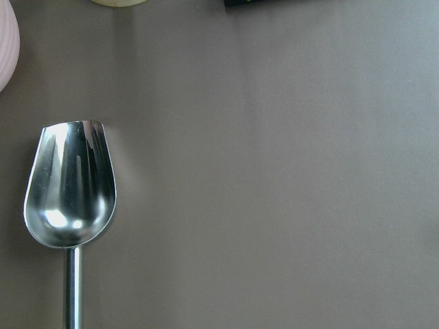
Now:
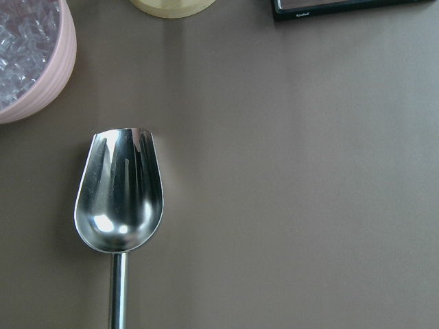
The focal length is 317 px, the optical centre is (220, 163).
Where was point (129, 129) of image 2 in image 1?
[80, 122]
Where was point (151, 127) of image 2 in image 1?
[104, 118]
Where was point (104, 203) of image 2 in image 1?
[57, 199]
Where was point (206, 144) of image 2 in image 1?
[161, 134]
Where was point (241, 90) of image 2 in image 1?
[195, 76]
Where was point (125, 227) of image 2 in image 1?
[80, 222]
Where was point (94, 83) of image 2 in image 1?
[42, 76]
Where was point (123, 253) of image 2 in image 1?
[76, 247]
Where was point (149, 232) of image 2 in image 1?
[103, 225]
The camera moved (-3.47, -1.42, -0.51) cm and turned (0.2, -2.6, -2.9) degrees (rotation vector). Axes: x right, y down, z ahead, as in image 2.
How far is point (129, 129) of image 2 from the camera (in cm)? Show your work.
In image 1: (80, 122)
Lens distortion: small
Without the rotation = (80, 122) rotated by (-0.2, 2.6, 2.9) degrees = (99, 117)
Parallax in x = 99 − 129 = -30 px
Pixels from centre = 99 − 220 = -121 px
Depth = (focal length × move right − pixels from centre × move ahead) / parallax = (317 × (-3.47) − (-121) × (-0.51)) / (-30) = (-1099.99 − 61.71) / (-30) = -1161.7 / (-30) = 38.7 cm
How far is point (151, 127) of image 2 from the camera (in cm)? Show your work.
In image 1: (104, 118)
Lens distortion: small
Without the rotation = (104, 118) rotated by (-0.2, 2.6, 2.9) degrees = (122, 114)
Parallax in x = 122 − 151 = -29 px
Pixels from centre = 122 − 220 = -98 px
Depth = (focal length × move right − pixels from centre × move ahead) / parallax = (317 × (-3.47) − (-98) × (-0.51)) / (-29) = (-1099.99 − 49.98) / (-29) = -1149.97 / (-29) = 39.7 cm
